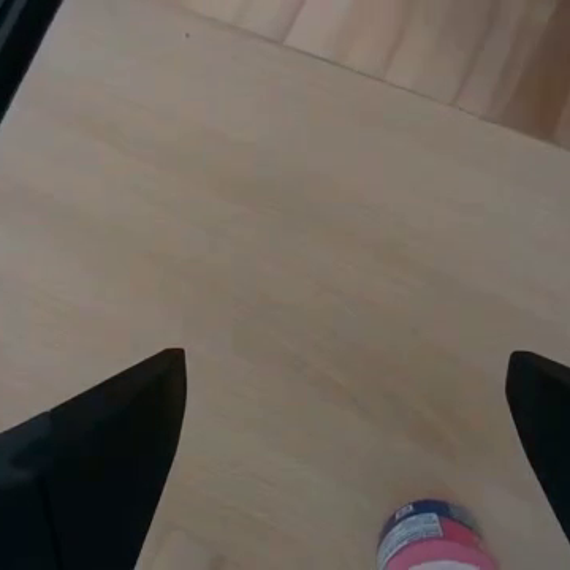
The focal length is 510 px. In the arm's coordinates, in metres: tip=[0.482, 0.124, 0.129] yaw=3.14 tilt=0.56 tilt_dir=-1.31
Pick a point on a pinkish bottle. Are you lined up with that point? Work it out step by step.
Pinkish bottle: at (436, 543)
Spot straight below the gripper: (376, 382)
Gap right in the image ≈ 0.017 m
Gap up in the image ≈ -0.044 m
Image right, in the arm's axes = (cos(yaw), sin(yaw)) = (cos(3.14), sin(3.14)) = (-1.000, 0.002)
Image up, in the arm's axes = (-sin(yaw), cos(yaw)) = (-0.002, -1.000)
Move = gap right × image right + gap up × image up = 0.017 × (-1.000, 0.002) + (-0.044) × (-0.002, -1.000) = (-0.017, 0.044) m
New position = tip + move = (0.482, 0.124) + (-0.017, 0.044) = (0.465, 0.168) m
Distance to move = √((-0.017)² + 0.044²) = 0.047 m
Lined up (within 0.02 m)? 0.047 ≥ 0.02, so no
